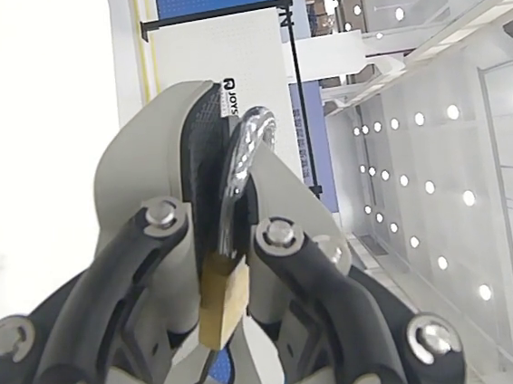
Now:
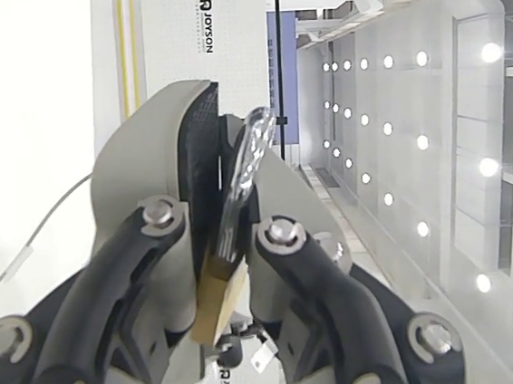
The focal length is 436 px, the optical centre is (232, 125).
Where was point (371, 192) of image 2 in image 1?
[422, 257]
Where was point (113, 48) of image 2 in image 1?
hidden
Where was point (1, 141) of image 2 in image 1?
[37, 235]
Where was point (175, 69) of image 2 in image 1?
hidden
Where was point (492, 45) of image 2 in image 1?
out of view
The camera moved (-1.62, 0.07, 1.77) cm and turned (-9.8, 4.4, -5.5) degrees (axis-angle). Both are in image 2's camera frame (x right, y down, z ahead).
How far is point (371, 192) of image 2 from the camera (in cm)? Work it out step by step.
Same point in image 1: (422, 257)
Lens distortion: small
With the camera's turn undone = (422, 257) rotated by (9.8, -4.4, 5.5) degrees = (368, 191)
Disparity in x = 368 - 371 = -3 px, too small to triangulate
Depth: about 706.7 cm
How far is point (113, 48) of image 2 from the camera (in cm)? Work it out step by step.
Same point in image 1: hidden, so can't triangulate
Depth: about 296.2 cm
